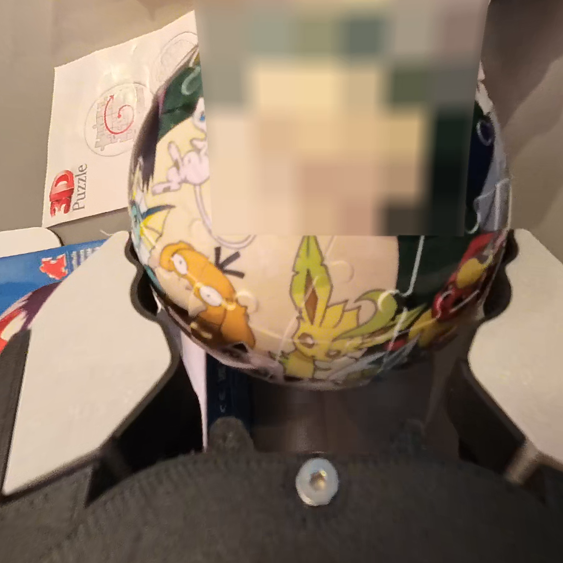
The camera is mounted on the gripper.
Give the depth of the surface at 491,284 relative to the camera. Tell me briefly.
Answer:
It's 92 mm away.
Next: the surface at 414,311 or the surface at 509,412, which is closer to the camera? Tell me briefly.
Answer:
It looks like the surface at 509,412 is nearer.
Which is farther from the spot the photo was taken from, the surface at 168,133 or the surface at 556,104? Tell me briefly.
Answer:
the surface at 556,104
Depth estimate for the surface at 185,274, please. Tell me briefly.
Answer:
Close to 87 mm.
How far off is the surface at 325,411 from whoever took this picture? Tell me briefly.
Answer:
It's roughly 188 mm from the lens.
